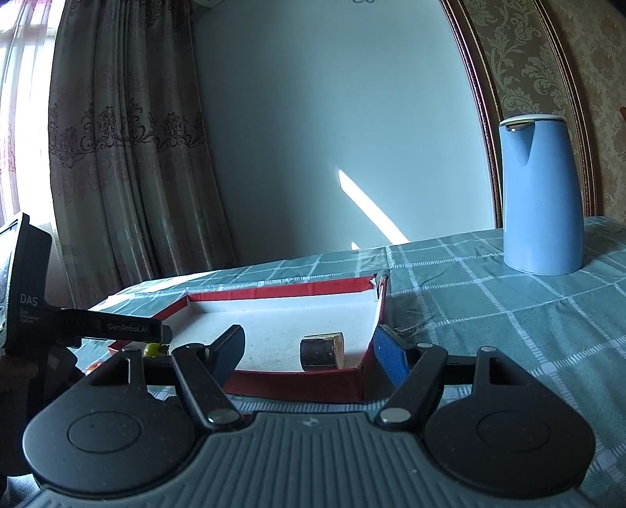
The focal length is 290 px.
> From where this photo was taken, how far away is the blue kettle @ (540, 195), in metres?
0.302
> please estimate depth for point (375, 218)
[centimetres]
111.8
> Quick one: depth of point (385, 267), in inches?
19.8
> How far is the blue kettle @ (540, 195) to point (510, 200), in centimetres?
6.0
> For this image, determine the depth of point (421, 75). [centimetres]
85.8
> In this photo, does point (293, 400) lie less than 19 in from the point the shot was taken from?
Yes.
